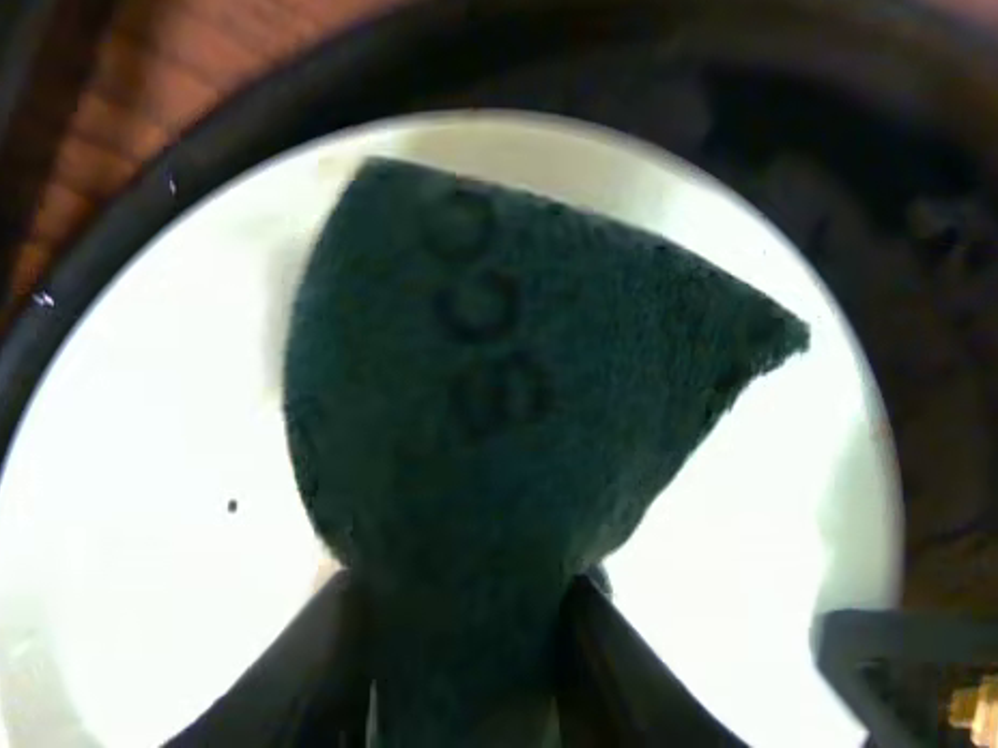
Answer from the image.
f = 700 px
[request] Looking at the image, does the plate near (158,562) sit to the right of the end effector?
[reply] nope
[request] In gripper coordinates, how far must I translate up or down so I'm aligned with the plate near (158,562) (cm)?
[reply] down 2.2 cm
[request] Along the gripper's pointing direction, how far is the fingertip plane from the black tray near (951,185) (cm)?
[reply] approximately 11.8 cm
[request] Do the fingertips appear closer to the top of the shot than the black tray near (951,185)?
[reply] nope
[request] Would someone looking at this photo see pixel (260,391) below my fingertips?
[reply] nope
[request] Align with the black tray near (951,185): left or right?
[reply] right
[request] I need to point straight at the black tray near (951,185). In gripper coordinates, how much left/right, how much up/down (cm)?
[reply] right 13.2 cm; up 3.3 cm
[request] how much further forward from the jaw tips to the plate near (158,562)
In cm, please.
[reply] approximately 3.3 cm
